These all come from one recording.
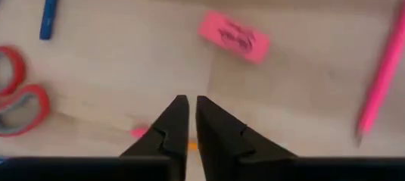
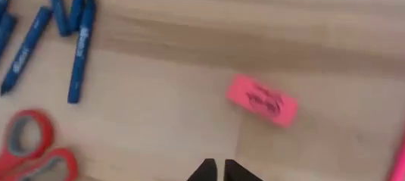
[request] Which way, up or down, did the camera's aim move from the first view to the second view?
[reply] up
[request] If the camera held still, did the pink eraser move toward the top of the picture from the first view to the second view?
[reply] no
